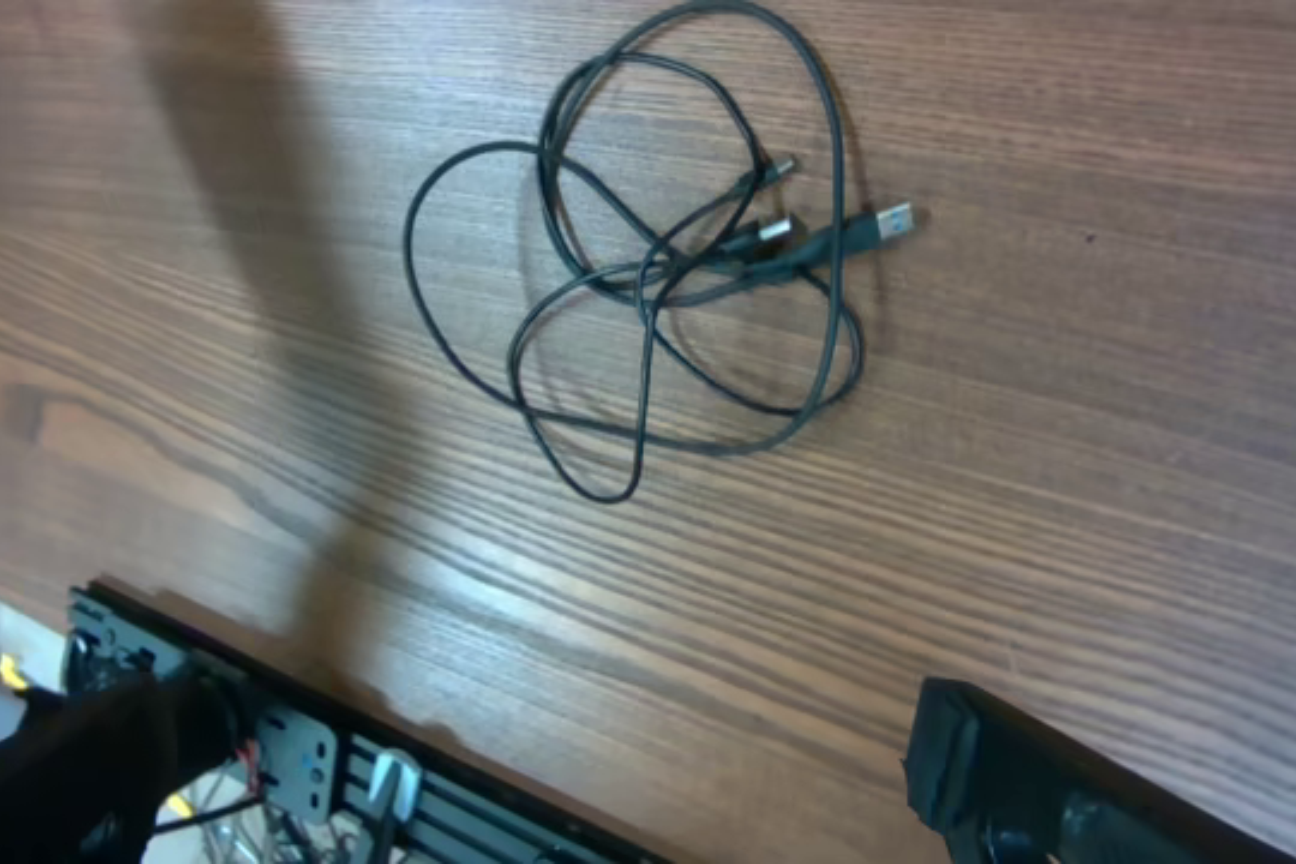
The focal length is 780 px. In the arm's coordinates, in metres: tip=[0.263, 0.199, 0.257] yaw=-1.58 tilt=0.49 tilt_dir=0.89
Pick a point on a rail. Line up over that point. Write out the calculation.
Rail: pixel (274, 735)
Spot straight below the gripper: (792, 441)
Gap right in the image: about -0.281 m
Gap up in the image: about -0.190 m
Image right, in the arm's axes = (cos(yaw), sin(yaw)) = (cos(-1.58), sin(-1.58)) = (-0.009, -1.000)
Image up, in the arm's axes = (-sin(yaw), cos(yaw)) = (1.000, -0.009)
Move = gap right * image right + gap up * image up = -0.281 * (-0.009, -1.000) + (-0.190) * (1.000, -0.009) = (-0.187, 0.283) m
Target = tip + move = (0.263, 0.199) + (-0.187, 0.283) = (0.076, 0.482) m
Length of the move = sqrt((-0.187)^2 + 0.283^2) = 0.339 m
Lined up before moving (within 0.02 m)? 0.339 >= 0.02, so no
